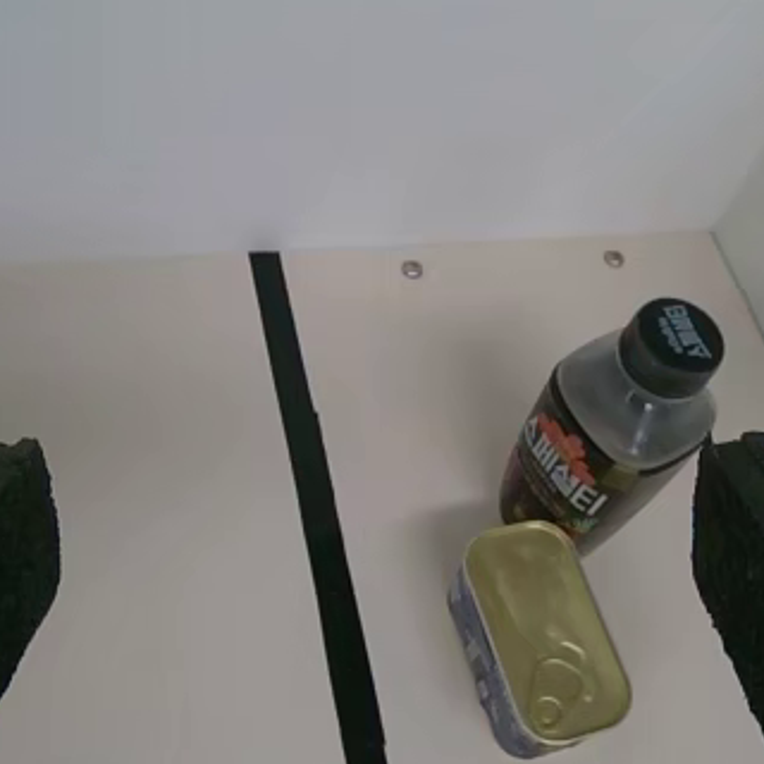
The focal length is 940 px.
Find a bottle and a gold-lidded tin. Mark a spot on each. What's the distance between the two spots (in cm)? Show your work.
Bottle: pixel (614, 435), depth: about 39.5 cm
Gold-lidded tin: pixel (543, 631), depth: about 42.2 cm
Offset across the image: about 9.3 cm
Depth offset = 42.2 - 39.5 = 2.7 cm
Straight-line distance = sqrt(offset across the image^2 + depth offset^2) = sqrt(9.3^2 + 2.7^2) = 9.7 cm
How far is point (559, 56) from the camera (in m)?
0.495
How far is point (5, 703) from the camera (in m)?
0.400
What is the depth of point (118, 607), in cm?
43.2
